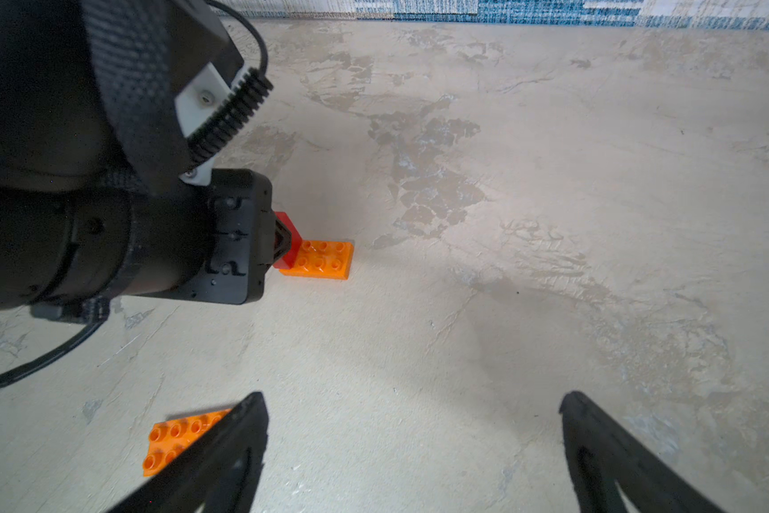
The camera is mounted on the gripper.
Depth-wise, along the approach, the orange brick at (323, 260) lies in front of the fingers by 172mm.
Measured sideways from the fingers, the position of the orange brick at (323, 260) is 84mm left.
